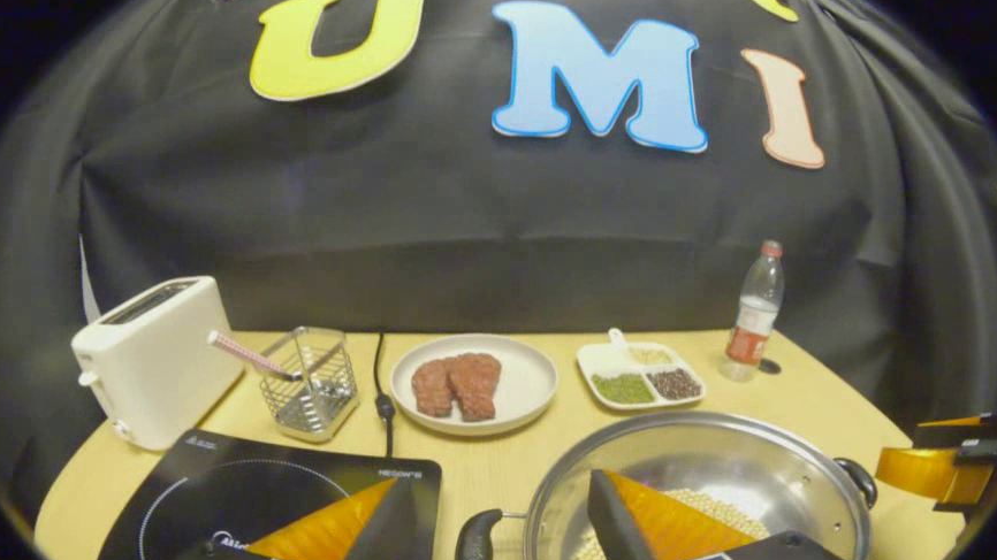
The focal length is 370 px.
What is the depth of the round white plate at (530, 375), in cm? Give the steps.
Real span ≈ 22.2 cm
Edge pixels: (390, 384), (557, 384)
Span in the image = 557 - 390 = 167 px
Depth = focal length * real span / span in the image = 370 * 22.2 / 167 = 49.2 cm
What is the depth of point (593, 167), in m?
0.509
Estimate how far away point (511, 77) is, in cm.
44.8
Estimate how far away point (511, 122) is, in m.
0.479
